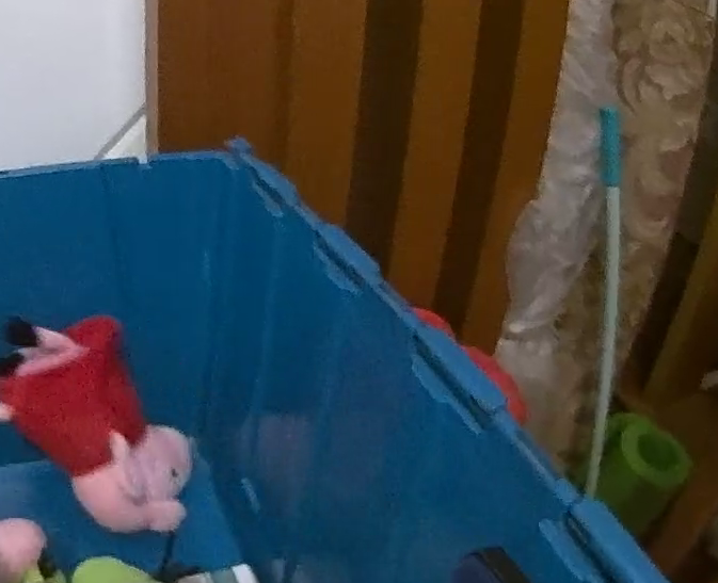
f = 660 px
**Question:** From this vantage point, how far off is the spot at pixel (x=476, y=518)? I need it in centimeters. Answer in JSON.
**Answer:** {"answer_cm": 26.1}

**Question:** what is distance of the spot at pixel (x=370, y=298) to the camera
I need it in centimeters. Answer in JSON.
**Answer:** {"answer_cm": 34.0}

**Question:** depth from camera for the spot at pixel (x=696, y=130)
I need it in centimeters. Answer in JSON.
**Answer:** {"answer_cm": 88.0}

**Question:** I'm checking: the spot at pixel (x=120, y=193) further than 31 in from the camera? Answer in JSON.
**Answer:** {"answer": false}

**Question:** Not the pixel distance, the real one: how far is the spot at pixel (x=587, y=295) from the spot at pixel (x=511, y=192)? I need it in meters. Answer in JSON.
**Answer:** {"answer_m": 0.275}

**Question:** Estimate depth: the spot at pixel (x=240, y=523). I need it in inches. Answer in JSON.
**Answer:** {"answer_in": 20.6}

